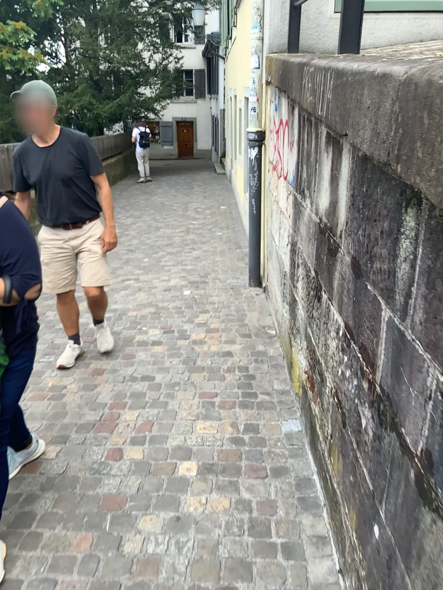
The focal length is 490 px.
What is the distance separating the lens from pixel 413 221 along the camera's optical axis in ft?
3.06

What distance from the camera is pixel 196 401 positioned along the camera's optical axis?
105 inches

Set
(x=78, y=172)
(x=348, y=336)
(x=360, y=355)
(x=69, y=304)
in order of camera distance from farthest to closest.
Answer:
(x=69, y=304) → (x=78, y=172) → (x=348, y=336) → (x=360, y=355)

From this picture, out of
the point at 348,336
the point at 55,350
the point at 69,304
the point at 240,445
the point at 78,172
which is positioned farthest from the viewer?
the point at 55,350

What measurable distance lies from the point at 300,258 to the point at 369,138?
1.39m

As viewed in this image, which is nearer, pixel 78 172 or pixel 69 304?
pixel 78 172

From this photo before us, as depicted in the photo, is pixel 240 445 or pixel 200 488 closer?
pixel 200 488

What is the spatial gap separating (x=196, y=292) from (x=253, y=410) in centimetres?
200

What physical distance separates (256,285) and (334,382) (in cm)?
299

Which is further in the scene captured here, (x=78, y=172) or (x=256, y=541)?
(x=78, y=172)

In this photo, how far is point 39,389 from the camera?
2.85 m

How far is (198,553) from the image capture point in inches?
67.0

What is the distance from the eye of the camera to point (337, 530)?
1.56 meters

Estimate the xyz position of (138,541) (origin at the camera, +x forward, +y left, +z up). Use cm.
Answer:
(176, 29, -90)

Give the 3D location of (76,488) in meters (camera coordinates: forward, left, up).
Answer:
(2.03, 0.59, -0.82)

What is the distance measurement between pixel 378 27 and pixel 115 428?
324cm

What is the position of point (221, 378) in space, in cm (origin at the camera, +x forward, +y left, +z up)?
(291, -1, -53)

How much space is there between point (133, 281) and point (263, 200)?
1.51m

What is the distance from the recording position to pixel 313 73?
1558mm

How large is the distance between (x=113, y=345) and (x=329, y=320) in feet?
6.81

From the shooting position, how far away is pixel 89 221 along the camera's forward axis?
2.87 meters

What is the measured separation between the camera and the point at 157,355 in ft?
10.7

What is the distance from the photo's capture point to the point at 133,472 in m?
2.12
